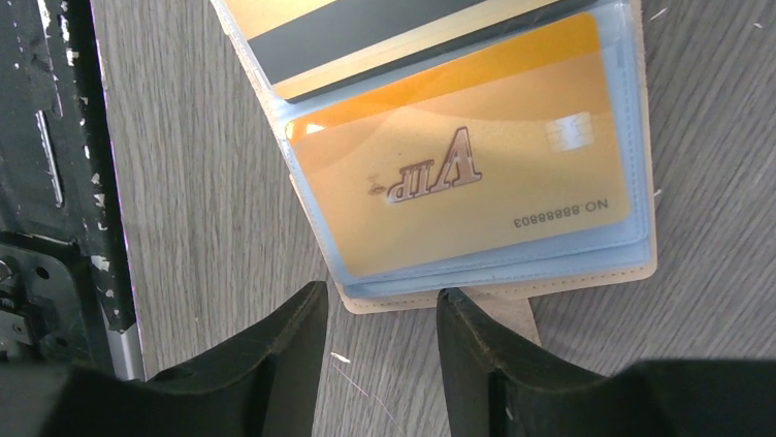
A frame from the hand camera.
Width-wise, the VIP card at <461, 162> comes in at 5.3 cm.
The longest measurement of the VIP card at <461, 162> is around 8.4 cm.
